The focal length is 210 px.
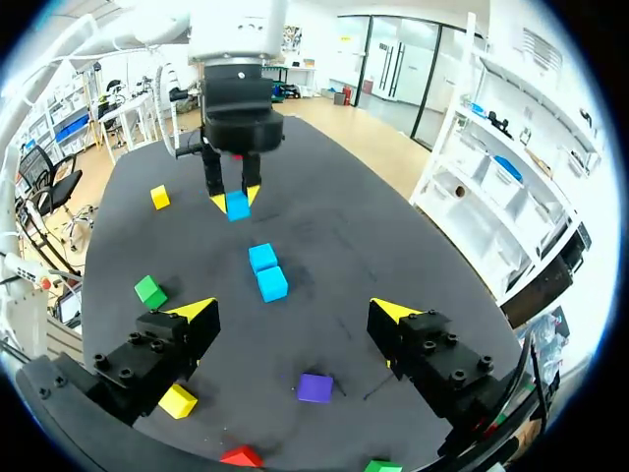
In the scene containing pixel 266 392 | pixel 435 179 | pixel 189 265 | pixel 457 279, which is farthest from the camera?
pixel 435 179

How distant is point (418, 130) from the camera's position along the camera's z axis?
110.53 inches

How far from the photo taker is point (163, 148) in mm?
495

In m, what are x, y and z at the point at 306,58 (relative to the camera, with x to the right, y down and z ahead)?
(0.100, -3.645, 3.326)

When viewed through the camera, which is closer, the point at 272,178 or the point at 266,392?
the point at 266,392

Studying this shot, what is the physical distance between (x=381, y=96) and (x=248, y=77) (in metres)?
4.08

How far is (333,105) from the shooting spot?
11.750 ft

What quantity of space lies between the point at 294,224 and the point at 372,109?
13.509ft

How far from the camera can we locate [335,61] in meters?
3.38

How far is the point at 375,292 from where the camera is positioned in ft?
0.89

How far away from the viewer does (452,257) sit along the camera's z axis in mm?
327

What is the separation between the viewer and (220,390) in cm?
16.4

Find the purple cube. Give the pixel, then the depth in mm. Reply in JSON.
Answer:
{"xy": [314, 388], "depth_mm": 158}

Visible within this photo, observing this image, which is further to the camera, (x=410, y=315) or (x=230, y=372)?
(x=230, y=372)

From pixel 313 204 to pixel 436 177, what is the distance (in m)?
1.43

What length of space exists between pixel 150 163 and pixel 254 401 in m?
0.59

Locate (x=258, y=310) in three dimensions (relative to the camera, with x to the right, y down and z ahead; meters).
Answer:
(-0.053, 0.100, 0.241)

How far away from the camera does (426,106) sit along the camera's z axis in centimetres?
240.0
